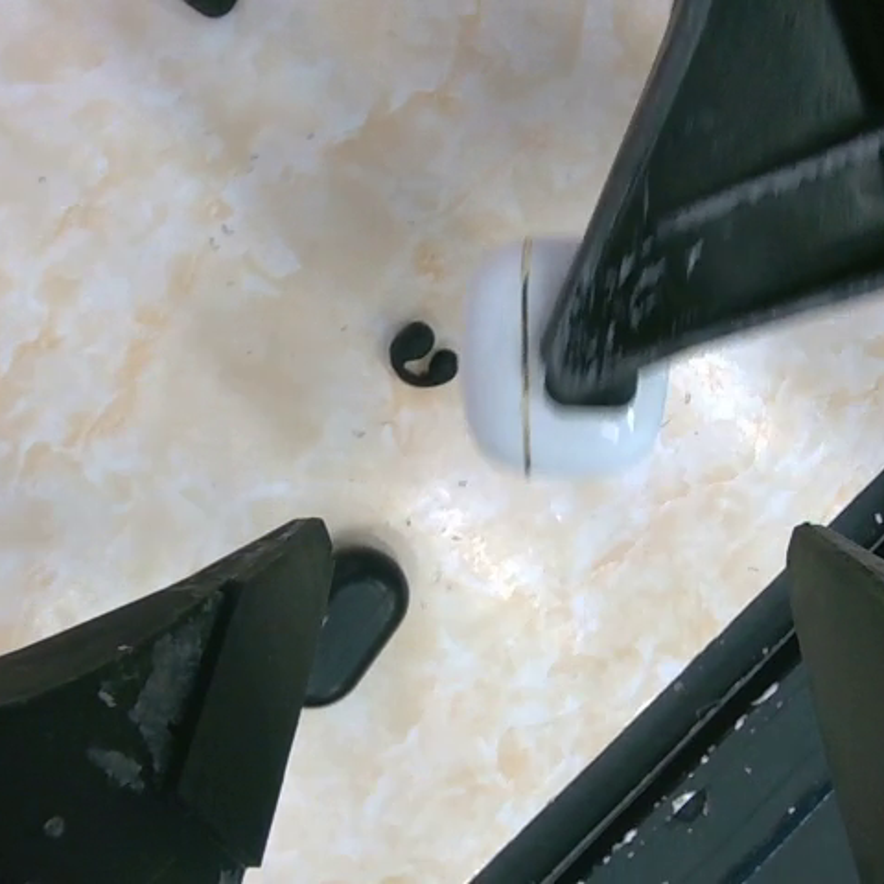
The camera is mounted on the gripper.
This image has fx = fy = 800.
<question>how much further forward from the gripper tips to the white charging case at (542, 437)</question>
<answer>2.9 centimeters</answer>
